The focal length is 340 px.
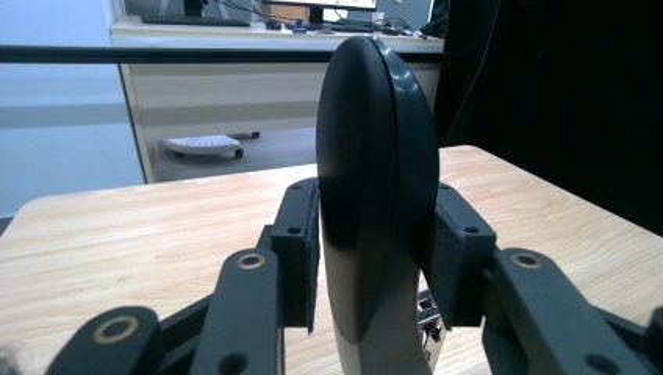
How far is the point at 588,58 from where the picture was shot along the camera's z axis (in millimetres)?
1148

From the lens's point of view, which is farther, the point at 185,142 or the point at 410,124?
the point at 185,142

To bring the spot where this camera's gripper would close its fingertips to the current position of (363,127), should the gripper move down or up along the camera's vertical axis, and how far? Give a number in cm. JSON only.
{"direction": "up", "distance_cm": 2.2}

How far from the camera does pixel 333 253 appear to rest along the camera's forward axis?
10.2cm

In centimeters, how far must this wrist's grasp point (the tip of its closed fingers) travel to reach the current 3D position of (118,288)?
32.4

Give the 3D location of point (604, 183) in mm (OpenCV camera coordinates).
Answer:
(959, -12, 1186)

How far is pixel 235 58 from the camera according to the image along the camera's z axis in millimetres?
1084

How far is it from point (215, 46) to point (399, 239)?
4.181 feet

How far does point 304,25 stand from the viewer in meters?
1.611

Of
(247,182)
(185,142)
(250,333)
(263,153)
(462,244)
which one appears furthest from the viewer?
(263,153)

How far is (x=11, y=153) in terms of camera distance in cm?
117.4

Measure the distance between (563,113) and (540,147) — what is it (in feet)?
0.545

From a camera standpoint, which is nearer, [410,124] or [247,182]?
[410,124]

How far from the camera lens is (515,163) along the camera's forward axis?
59.23 inches

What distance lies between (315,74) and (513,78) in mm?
852

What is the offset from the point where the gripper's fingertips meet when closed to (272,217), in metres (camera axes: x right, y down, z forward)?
(-0.089, 0.034, 0.344)

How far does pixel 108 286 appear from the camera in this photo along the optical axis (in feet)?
1.091

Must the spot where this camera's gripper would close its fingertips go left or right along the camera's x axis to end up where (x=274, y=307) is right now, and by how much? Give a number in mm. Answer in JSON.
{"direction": "left", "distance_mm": 19}

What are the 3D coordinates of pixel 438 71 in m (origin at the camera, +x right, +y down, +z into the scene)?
(0.490, -0.535, 1.561)

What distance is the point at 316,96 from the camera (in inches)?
63.34

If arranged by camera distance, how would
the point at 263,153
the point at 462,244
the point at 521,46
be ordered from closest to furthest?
the point at 462,244
the point at 521,46
the point at 263,153

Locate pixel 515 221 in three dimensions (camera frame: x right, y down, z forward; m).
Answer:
(0.264, 0.049, 0.487)

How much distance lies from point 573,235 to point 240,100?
1327 millimetres

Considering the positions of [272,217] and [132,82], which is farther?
[132,82]

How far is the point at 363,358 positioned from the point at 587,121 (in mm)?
1448

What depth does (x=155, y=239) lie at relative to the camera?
0.400 m

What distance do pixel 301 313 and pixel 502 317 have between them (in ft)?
0.143
